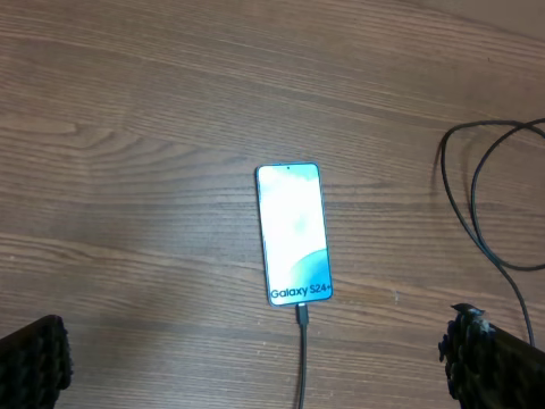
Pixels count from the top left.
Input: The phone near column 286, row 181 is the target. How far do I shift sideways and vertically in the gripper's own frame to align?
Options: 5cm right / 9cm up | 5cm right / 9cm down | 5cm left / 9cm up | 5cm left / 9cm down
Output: 5cm right / 9cm down
